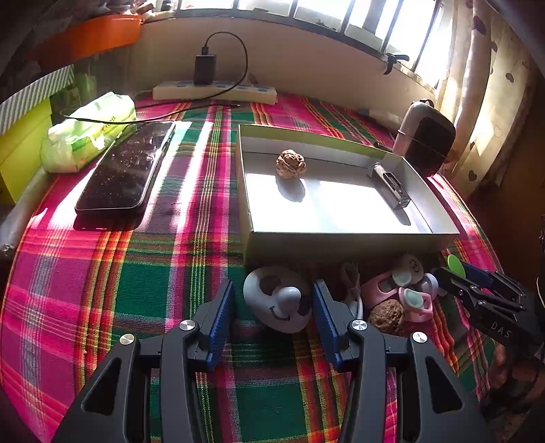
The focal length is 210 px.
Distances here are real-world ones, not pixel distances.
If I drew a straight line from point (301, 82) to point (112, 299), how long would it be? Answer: 593 millimetres
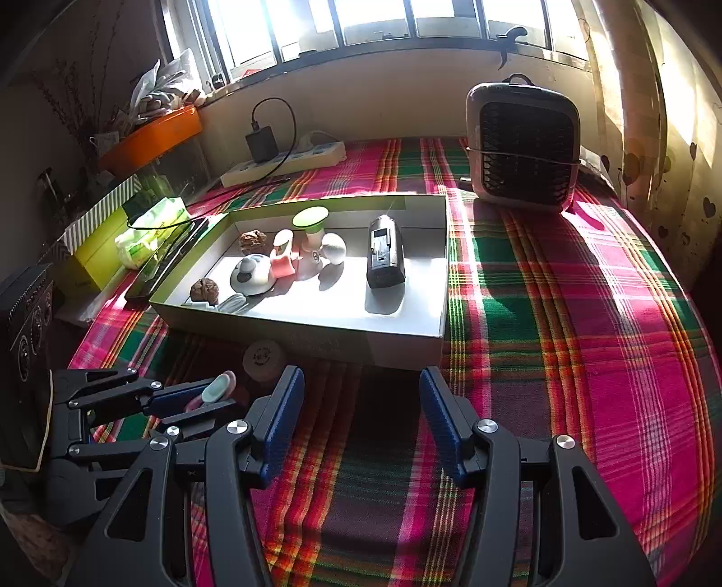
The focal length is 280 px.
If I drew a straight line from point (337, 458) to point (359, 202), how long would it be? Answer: 210 millimetres
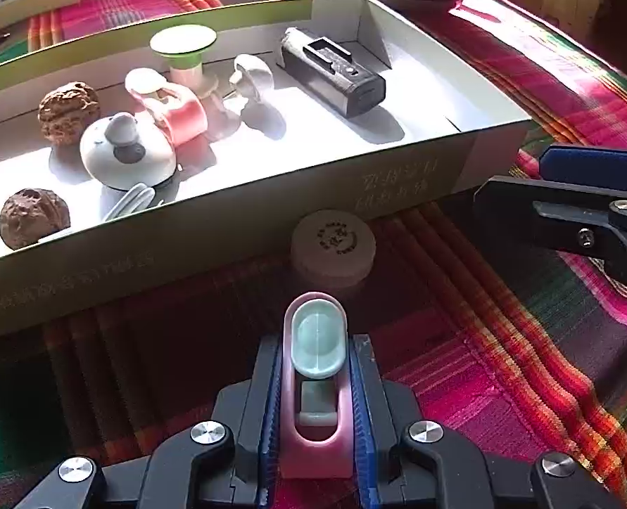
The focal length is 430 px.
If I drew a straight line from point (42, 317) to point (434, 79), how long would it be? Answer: 215 millimetres
